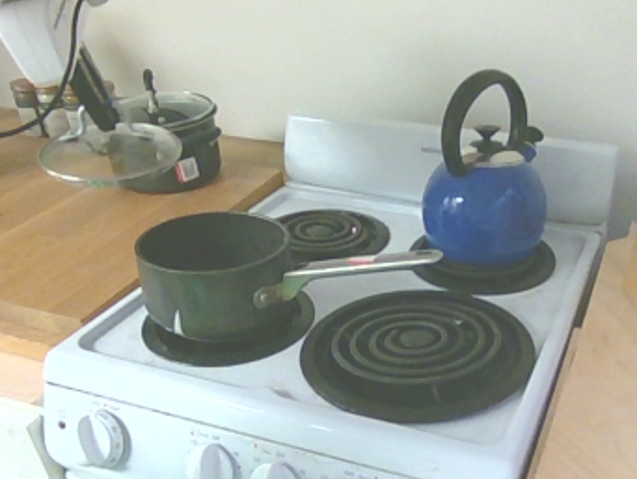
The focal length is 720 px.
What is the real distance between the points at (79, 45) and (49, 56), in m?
0.109
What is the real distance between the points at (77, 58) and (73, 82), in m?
0.030
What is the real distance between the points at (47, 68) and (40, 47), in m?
0.019
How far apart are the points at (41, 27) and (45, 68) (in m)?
0.037
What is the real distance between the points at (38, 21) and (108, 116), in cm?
16.4
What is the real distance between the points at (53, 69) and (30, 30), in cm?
3.7
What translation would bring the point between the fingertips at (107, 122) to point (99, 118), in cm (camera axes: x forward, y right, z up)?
-1.4, -0.3, 0.0
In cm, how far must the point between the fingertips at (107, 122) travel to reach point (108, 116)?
1.5
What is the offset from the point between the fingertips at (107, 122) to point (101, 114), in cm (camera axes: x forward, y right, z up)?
-1.7, 0.1, 0.3
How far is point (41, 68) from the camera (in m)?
0.674
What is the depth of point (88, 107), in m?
0.795
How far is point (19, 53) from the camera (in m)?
0.662
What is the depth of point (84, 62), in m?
0.768
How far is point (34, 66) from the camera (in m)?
0.671
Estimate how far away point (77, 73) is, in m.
0.761
